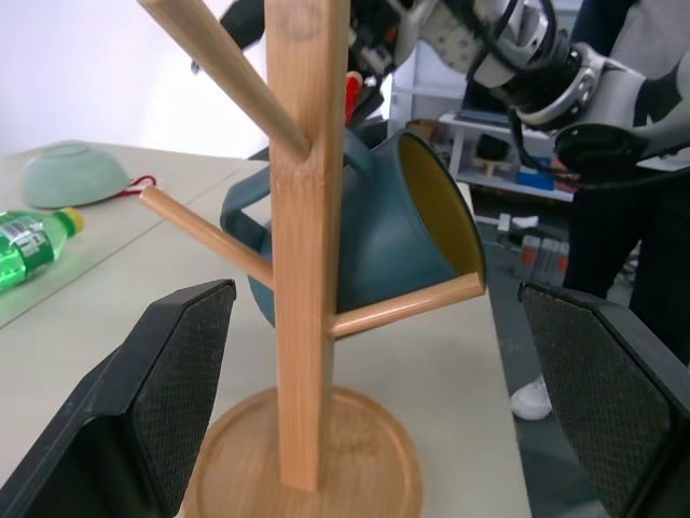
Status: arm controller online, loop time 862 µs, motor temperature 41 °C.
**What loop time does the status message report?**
The reported loop time is 862 µs.

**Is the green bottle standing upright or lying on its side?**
Lying on its side

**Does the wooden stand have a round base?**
Yes, it does

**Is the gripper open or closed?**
The gripper is open.

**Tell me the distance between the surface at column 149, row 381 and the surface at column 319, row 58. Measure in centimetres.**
9.9 cm

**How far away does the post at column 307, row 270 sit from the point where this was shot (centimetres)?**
15.6 cm

